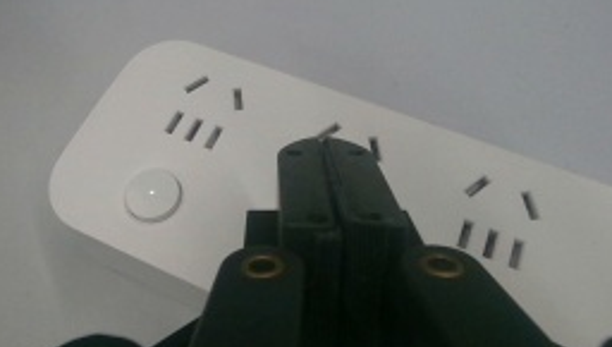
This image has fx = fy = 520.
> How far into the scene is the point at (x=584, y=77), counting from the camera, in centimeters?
Roughly 20.0 centimeters from the viewpoint.
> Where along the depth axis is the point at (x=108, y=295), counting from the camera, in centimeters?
It's about 15.7 centimeters away.
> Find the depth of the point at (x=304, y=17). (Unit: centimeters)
Approximately 21.0 centimeters.
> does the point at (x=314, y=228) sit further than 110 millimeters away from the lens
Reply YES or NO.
NO
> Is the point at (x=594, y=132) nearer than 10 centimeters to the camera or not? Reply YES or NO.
NO
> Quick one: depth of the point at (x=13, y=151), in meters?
It's about 0.178 meters away.
